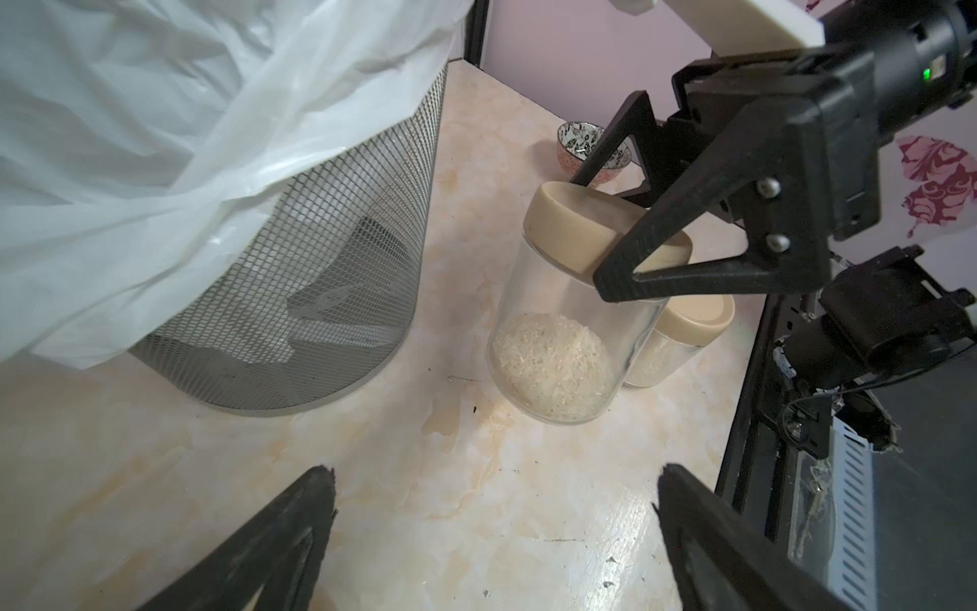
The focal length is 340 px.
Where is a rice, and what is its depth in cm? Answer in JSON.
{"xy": [551, 357], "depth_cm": 16.6}
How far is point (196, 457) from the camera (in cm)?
23.0
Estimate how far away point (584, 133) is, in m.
0.555
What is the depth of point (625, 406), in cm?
32.4
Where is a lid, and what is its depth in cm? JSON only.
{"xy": [697, 316], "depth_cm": 25.5}
